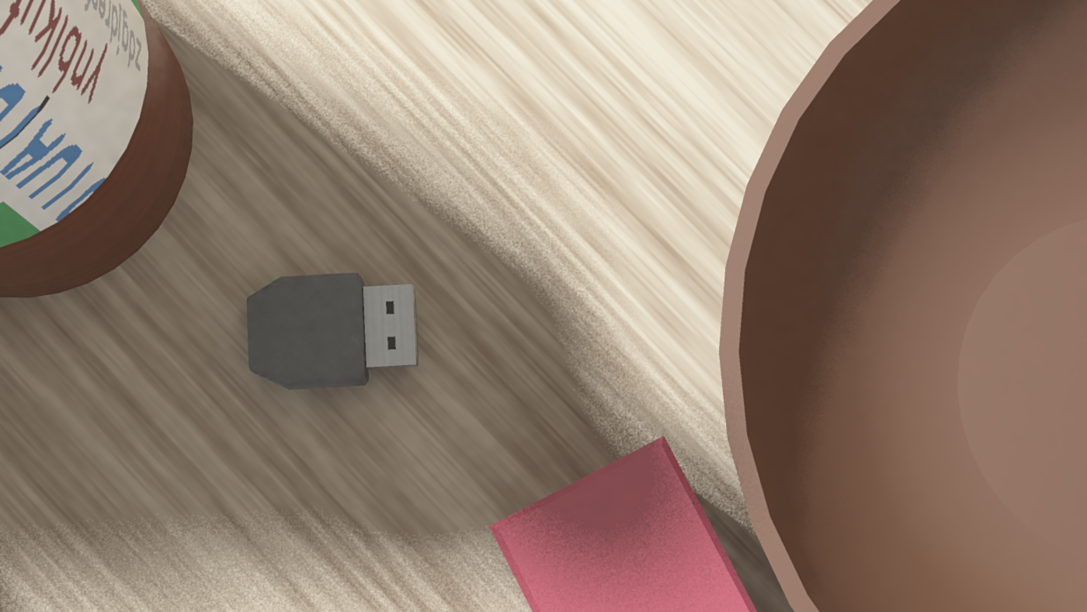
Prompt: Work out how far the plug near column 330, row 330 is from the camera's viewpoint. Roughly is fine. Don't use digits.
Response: three hundred thirty millimetres

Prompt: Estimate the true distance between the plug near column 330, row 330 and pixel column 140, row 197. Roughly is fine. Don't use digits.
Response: thirty-nine millimetres

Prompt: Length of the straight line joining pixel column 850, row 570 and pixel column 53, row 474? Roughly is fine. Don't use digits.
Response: one hundred thirty-seven millimetres

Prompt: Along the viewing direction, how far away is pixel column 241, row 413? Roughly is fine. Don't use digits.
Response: three hundred thirty-seven millimetres

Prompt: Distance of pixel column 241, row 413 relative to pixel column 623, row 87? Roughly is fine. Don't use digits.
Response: eighty-nine millimetres

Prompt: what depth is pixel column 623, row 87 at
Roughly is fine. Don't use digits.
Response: three hundred forty-seven millimetres

